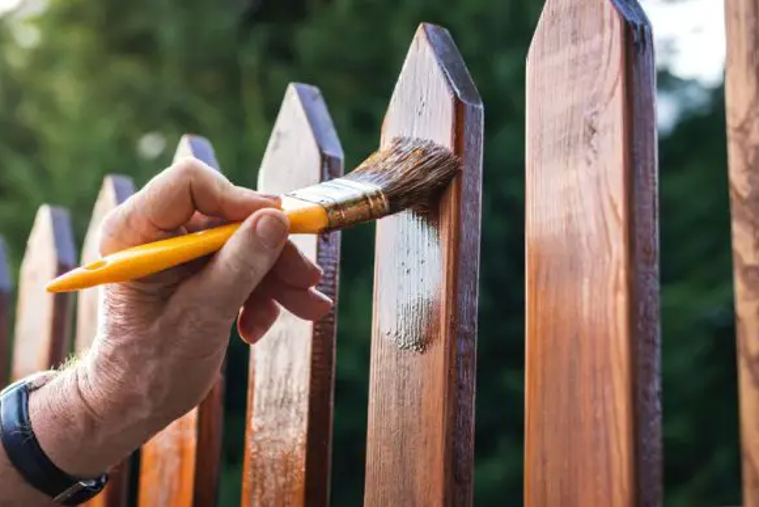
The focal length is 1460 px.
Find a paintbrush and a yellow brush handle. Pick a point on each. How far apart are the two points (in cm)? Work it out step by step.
Paintbrush: at (302, 208), depth ≈ 71.8 cm
Yellow brush handle: at (176, 253), depth ≈ 69.7 cm
Offset in the image plane ≈ 6.4 cm
Depth offset = 71.8 − 69.7 = 2.1 cm
Distance = √(offset in the image plane² + depth offset²) = √(6.4² + 2.1²) = 6.7 cm
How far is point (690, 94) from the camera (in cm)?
159.5
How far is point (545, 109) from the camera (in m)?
0.749
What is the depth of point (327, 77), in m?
1.464
